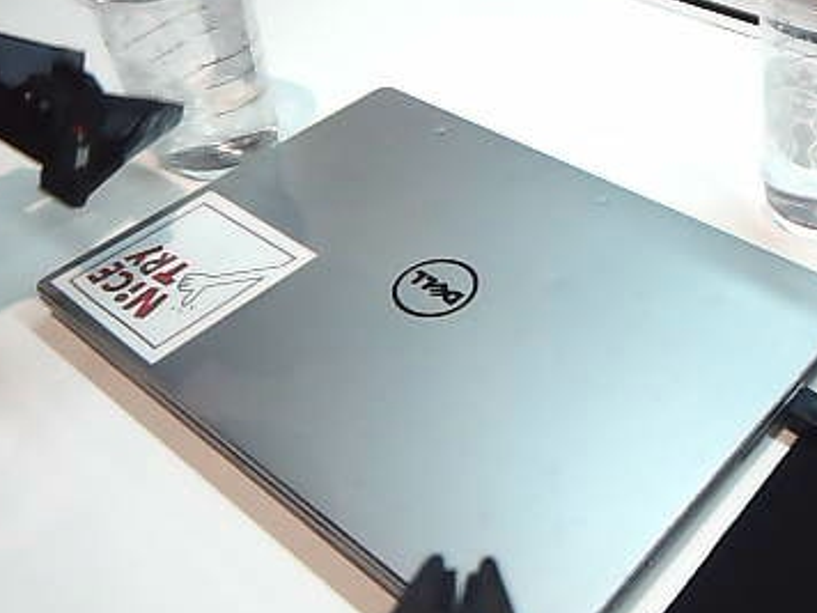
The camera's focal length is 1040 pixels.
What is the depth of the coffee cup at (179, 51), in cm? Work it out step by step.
True size ≈ 7.8 cm
Endpoints: (123, 79), (255, 14)
Size in pixels = √((255 - 123)² + (79 - 14)²) = 147 px
Distance = focal length · true size / size in pixels = 1040 · 7.8 / 147 = 55.2 cm
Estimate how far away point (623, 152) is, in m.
0.603
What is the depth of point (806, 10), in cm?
45.1
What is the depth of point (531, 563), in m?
0.368
